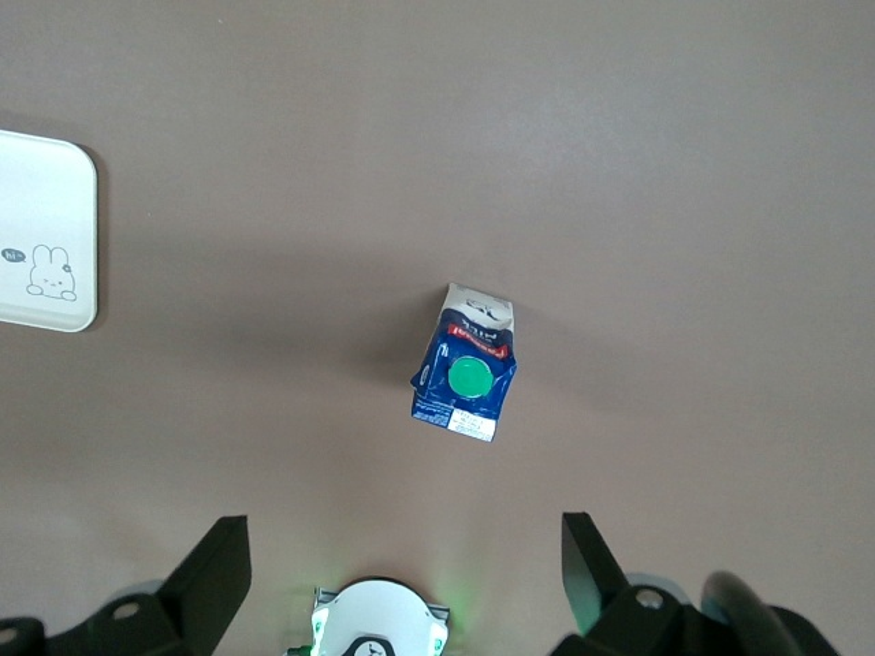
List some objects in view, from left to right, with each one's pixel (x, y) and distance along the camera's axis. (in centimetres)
white plastic tray: [48, 201], 59.9 cm
blue milk carton: [462, 381], 41.8 cm

